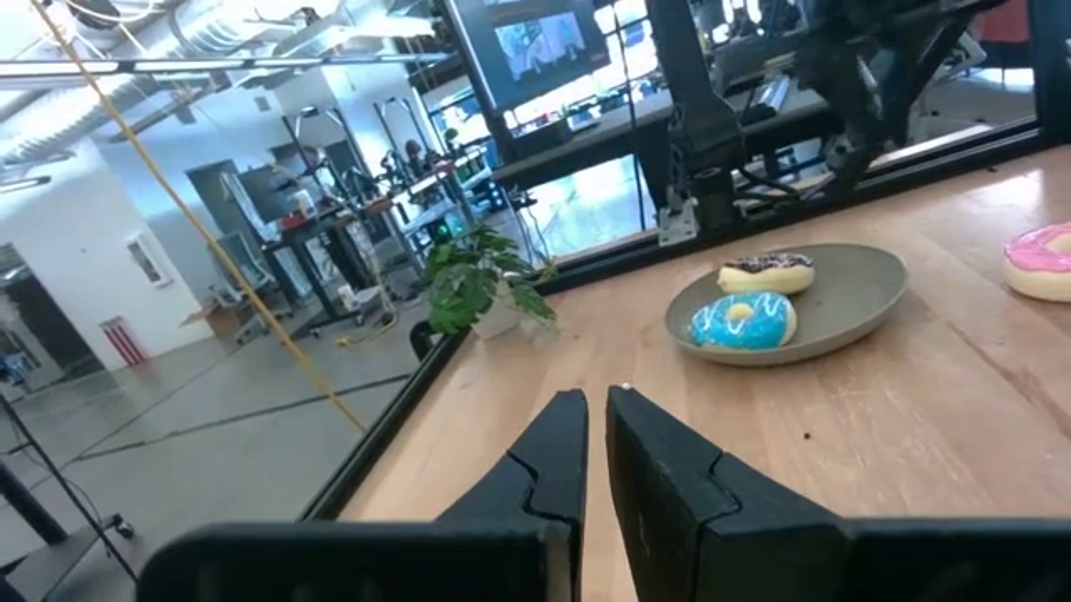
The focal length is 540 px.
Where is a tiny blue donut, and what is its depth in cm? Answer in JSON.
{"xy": [748, 320], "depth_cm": 43.3}
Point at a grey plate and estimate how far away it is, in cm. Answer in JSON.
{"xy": [854, 295], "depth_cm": 44.5}
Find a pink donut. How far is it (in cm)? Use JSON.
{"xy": [1040, 251], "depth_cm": 37.3}
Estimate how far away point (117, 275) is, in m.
4.770
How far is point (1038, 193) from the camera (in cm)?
49.8
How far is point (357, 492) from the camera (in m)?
0.474
